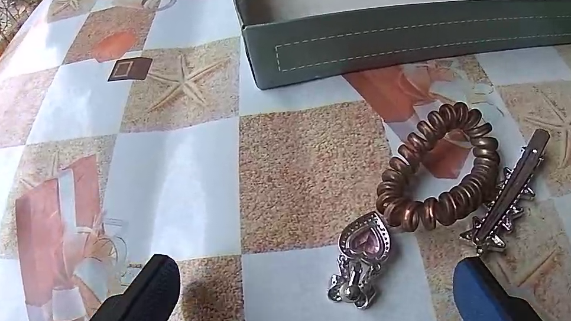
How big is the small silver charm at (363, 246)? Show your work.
Physical span ≈ 3.2 cm
Edges: (349, 302), (373, 211)
Span in pixels = √((373 − 349)² + (302 − 211)²) = 94 px
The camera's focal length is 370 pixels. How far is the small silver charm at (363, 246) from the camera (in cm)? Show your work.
Depth = focal length × physical span ÷ span in pixels = 370 × 3.2 ÷ 94 = 12.6 cm
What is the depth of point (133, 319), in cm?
7.8
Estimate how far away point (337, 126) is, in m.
0.157
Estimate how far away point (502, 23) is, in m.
0.166
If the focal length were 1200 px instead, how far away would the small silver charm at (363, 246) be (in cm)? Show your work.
Depth = focal length × physical span ÷ span in pixels = 1200 × 3.2 ÷ 94 = 40.9 cm
